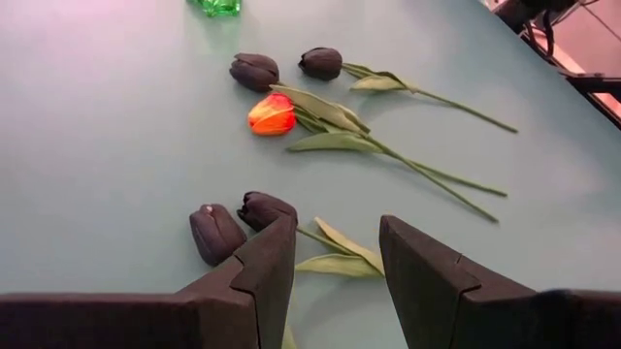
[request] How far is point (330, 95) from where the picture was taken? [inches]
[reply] 13.8 inches
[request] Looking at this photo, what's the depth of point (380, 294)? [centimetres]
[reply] 26.9 centimetres
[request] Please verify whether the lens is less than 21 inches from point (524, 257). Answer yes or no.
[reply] yes
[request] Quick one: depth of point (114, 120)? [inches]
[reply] 10.0 inches
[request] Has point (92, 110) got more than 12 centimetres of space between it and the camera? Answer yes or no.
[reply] yes
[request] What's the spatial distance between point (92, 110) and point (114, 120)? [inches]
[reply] 0.7 inches
